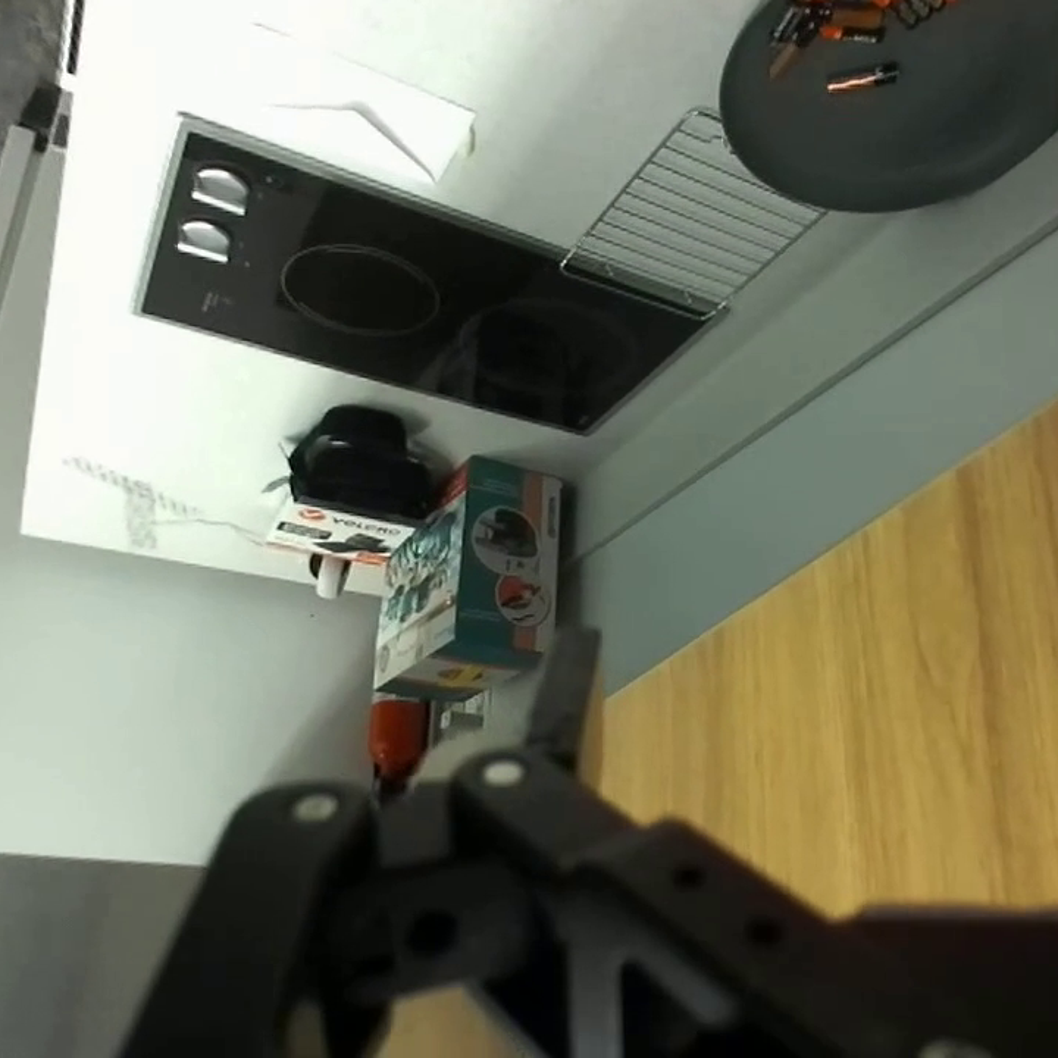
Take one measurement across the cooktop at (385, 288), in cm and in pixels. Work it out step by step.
Real span ≈ 48.9 cm
Edges: (162, 214), (650, 377)
Span in the image = √((650 − 162)² + (377 − 214)²) = 515 px
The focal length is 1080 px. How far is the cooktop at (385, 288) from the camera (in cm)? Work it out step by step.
Depth = focal length × real span ÷ span in the image = 1080 × 48.9 ÷ 515 = 102.5 cm
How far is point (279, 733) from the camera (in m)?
1.699
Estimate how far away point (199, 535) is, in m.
1.576
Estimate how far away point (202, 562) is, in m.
1.673
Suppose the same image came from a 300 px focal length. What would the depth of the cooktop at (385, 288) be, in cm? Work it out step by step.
Depth = focal length × real span ÷ span in the image = 300 × 48.9 ÷ 515 = 28.5 cm
